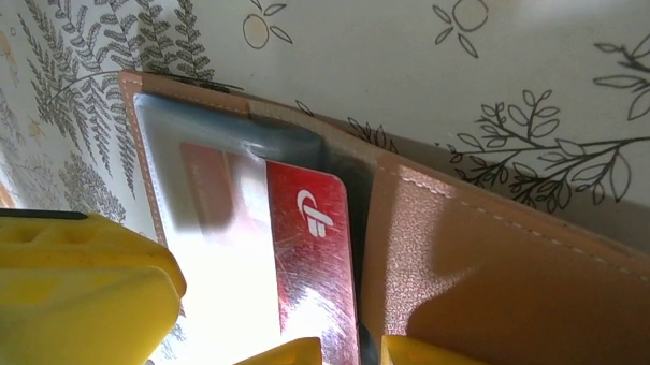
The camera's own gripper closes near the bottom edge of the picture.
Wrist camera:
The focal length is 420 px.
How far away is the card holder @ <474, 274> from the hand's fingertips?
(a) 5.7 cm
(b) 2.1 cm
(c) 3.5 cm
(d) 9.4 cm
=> c
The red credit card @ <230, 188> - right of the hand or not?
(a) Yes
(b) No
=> b
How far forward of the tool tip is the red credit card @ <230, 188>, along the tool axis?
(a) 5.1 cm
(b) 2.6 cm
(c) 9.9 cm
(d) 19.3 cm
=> b
